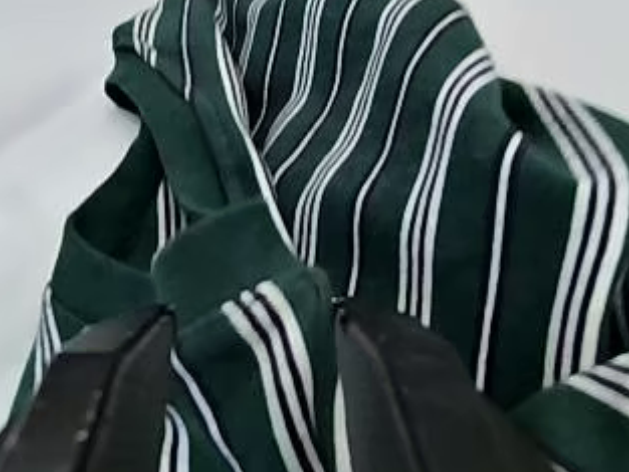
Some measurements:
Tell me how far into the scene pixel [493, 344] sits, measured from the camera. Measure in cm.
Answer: 15.6 cm.
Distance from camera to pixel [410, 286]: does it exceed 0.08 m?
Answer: Yes.
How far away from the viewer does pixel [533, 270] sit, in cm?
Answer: 15.6 cm.
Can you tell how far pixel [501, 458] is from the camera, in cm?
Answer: 6.3 cm.
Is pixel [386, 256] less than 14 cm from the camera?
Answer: No.
